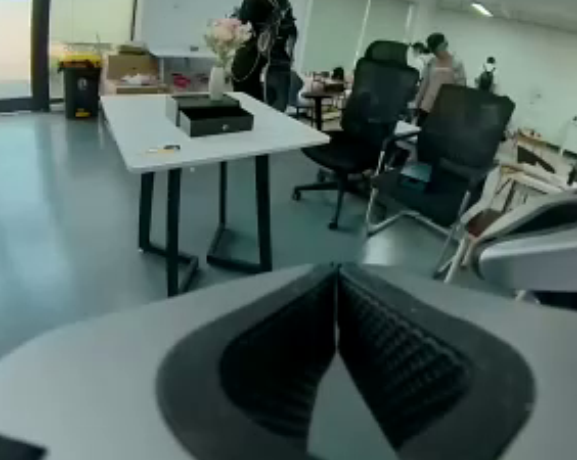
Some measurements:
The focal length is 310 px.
- Find the depth of the surface at (359, 223).
- About 2.06 m
- What's the depth of the surface at (533, 209) in this frame?
- About 0.17 m
- Which would the camera see as farther away: the surface at (64, 195) or the surface at (131, 76)?
- The surface at (131, 76)
- The surface at (383, 178) and the surface at (113, 66): which of them is farther from the lens?
- The surface at (113, 66)
- Camera-to-surface at (144, 70) range?
- About 2.65 m
- Let me check the distance from the surface at (533, 209) to the surface at (383, 178).
- About 1.53 m
